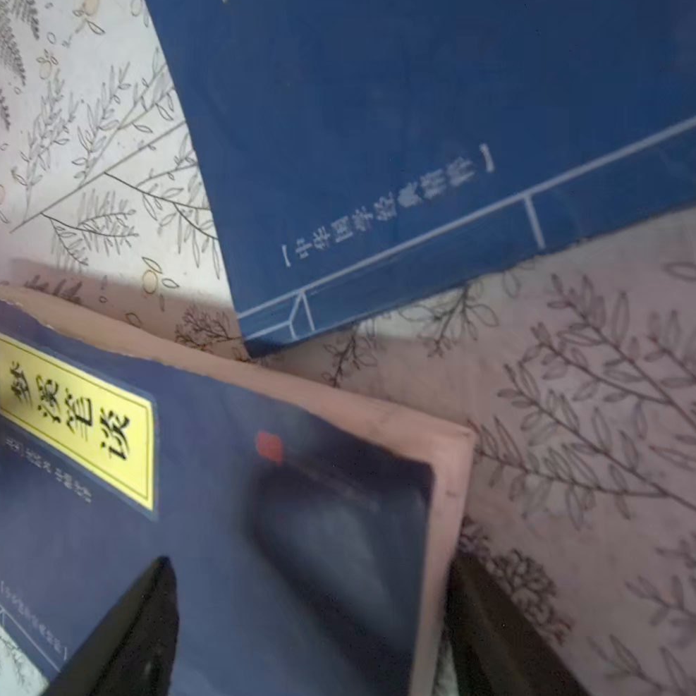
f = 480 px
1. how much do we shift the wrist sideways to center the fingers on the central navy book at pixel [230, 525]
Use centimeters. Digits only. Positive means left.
1.8
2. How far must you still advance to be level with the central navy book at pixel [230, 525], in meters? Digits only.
0.017
